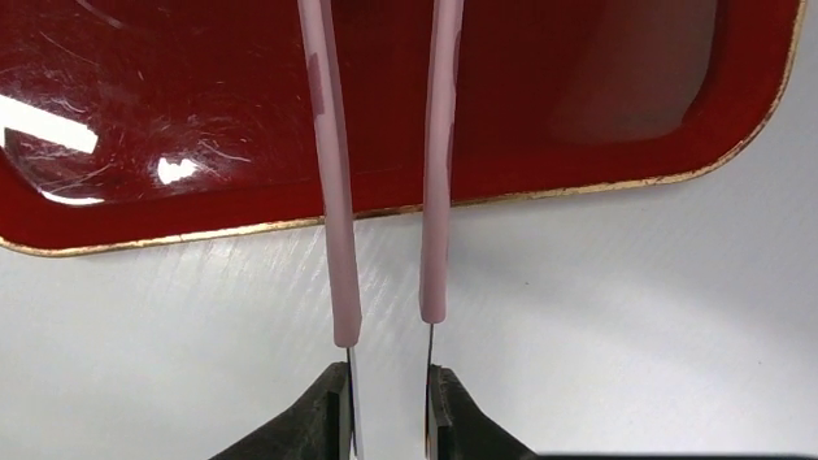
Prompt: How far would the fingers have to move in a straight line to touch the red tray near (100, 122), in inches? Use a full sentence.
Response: The gap from the gripper tips to the red tray near (100, 122) is around 4.4 in.

